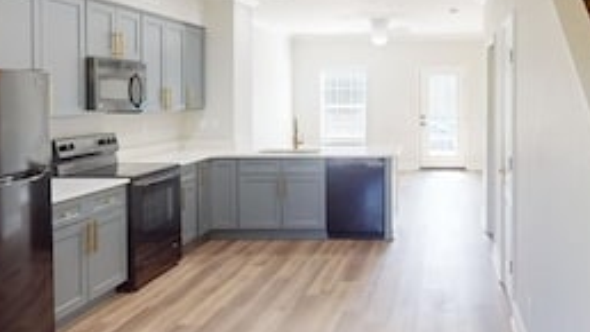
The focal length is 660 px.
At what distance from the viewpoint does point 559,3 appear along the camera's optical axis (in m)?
2.37

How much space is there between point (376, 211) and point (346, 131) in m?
5.75

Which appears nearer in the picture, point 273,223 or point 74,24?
point 74,24

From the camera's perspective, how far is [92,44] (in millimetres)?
5288

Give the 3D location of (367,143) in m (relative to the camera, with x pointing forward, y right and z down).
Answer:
(12.04, 1.38, -0.43)

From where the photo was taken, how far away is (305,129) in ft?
40.0

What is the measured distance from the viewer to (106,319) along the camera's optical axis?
4686 millimetres

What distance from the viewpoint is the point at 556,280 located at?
249cm

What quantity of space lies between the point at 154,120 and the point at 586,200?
17.6ft

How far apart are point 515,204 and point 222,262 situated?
292 cm

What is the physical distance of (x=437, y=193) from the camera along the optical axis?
923cm

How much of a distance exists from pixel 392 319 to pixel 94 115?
2.94 metres

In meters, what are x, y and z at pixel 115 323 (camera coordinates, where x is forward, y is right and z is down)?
(4.58, -1.06, 0.97)

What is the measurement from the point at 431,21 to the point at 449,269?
15.9ft

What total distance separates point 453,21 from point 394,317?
590 cm

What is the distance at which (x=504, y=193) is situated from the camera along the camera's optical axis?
4478mm

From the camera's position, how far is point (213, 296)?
16.5 ft

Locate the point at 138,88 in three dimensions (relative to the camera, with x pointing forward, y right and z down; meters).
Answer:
(5.78, -1.22, -0.66)

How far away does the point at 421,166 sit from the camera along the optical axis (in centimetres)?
1172
